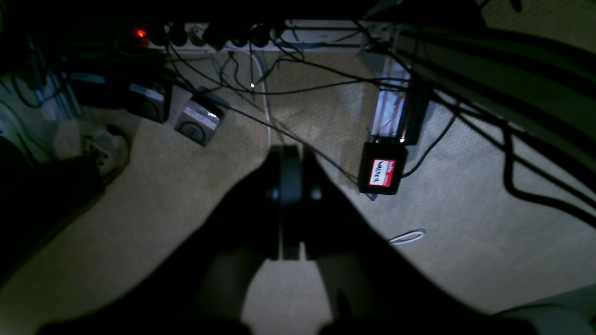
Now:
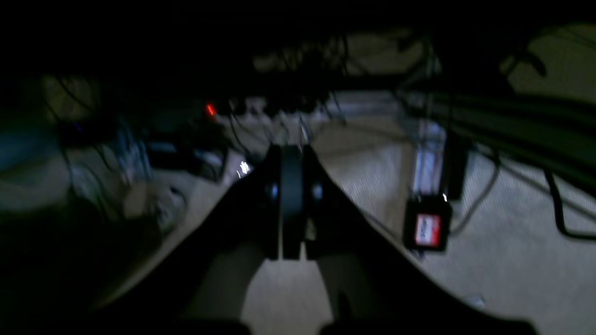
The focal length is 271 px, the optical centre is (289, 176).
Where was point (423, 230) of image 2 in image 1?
[378, 174]
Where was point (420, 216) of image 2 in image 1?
[376, 161]
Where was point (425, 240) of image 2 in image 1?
[378, 183]
